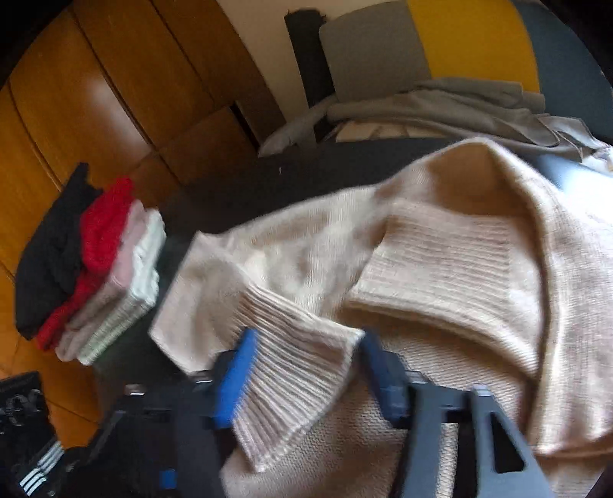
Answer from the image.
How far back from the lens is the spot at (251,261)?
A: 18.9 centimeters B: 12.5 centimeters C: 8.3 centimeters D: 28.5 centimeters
A
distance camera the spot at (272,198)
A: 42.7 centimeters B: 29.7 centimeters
B
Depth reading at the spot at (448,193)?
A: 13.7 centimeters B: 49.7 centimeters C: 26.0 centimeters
A
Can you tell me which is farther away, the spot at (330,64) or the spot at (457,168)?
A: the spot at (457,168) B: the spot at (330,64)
B
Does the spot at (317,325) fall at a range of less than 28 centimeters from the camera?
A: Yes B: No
A
